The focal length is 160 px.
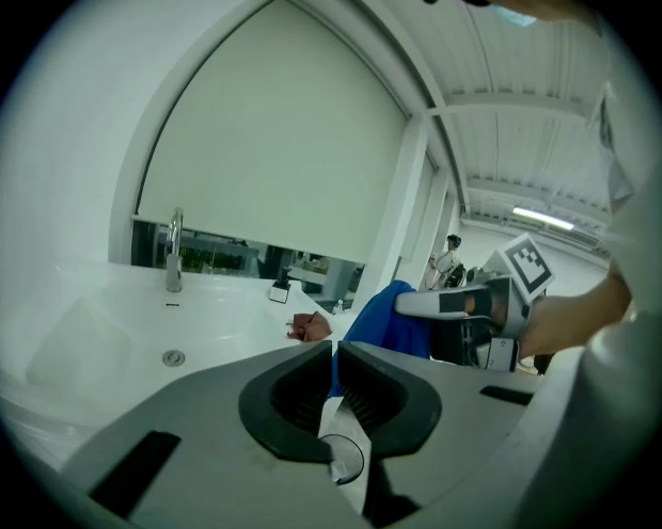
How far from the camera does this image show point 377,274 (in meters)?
1.226

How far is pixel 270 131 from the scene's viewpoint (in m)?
0.599

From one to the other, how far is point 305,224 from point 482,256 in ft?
12.087

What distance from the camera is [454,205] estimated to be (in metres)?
2.151

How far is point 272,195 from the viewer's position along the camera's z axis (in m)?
0.703

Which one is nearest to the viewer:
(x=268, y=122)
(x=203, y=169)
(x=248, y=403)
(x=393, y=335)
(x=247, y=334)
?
(x=248, y=403)

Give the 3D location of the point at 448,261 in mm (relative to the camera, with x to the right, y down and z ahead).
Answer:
(1538, -37, 1825)

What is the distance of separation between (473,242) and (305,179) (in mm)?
3670

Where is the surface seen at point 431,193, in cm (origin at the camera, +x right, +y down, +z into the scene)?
(130.0, -92.2, 178.3)

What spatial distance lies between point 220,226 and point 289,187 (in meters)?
0.373

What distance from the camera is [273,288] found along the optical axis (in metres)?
0.576

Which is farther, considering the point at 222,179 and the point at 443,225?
the point at 443,225

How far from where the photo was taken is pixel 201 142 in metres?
0.458

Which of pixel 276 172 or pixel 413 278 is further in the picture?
pixel 413 278

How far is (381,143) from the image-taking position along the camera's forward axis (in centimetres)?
100.8

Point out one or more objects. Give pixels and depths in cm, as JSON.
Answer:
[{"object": "blue cloth", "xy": [389, 319], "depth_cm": 17.3}]

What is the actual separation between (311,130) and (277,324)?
3.039 feet

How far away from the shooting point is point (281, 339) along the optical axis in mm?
416
